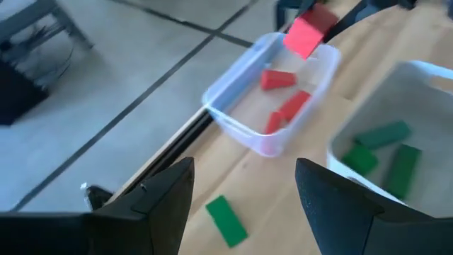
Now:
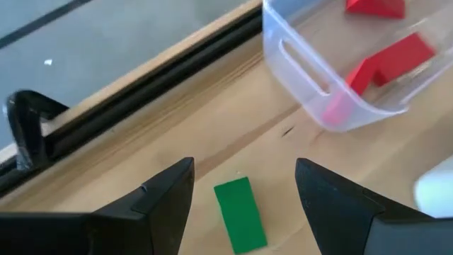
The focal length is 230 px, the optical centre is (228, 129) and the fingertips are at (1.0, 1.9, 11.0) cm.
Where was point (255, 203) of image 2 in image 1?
[234, 212]
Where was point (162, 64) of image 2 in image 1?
[166, 149]
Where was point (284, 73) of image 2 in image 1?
[234, 134]
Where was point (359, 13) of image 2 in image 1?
[270, 88]
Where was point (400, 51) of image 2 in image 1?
[294, 101]
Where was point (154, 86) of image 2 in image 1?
[163, 162]
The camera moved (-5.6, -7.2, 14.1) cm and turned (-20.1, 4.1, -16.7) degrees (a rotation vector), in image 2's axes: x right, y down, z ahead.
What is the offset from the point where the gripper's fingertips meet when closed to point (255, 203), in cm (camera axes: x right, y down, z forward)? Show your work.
Same point in image 1: (234, 212)
Lens distortion: small
With the camera's turn undone = (234, 212) rotated by (20.1, -4.1, 16.7) degrees = (206, 125)
Shift in y = 125 − 203 = -78 px
Pixels from centre = 125 − 129 = -4 px
Depth = (focal length × move down − pixels from centre × move ahead) ÷ shift = (230 × (-7.2) − (-4) × 14.1) ÷ (-78) = (-1656 − (-56.4)) ÷ (-78) = -1599.6 ÷ (-78) = 20.5 cm
Right of the camera = (x − centre x) × depth ÷ focal length = (255 − 228) × 20.5 ÷ 230 = 2.4 cm
Down from the camera = (y − centre y) × depth ÷ focal length = (203 − 129) × 20.5 ÷ 230 = 6.6 cm
Offset = (right, down, depth) − fingertips = (2.4, 6.6, 20.5) − (1.0, 1.9, 11.0) = (1.4, 4.7, 9.5) cm
Between the fingers? no
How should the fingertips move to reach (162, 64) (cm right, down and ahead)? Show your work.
Same point in image 1: (166, 149)
Lens distortion: small
With the camera's turn undone = (166, 149) rotated by (20.1, -4.1, 16.7) degrees = (154, 44)
Shift in y = 44 − 64 = -20 px
Pixels from centre = 44 − 129 = -85 px
Depth = (focal length × move down − pixels from centre × move ahead) ÷ shift = (230 × (-7.2) − (-85) × 14.1) ÷ (-20) = (-1656 − (-1198.5)) ÷ (-20) = -457.5 ÷ (-20) = 22.9 cm
Right of the camera = (x − centre x) × depth ÷ focal length = (162 − 228) × 22.9 ÷ 230 = -6.6 cm
Down from the camera = (y − centre y) × depth ÷ focal length = (64 − 129) × 22.9 ÷ 230 = -6.5 cm
Offset = (right, down, depth) − fingertips = (-6.6, -6.5, 22.9) − (1.0, 1.9, 11.0) = (-7.6, -8.4, 11.9) cm
Between the fingers? no
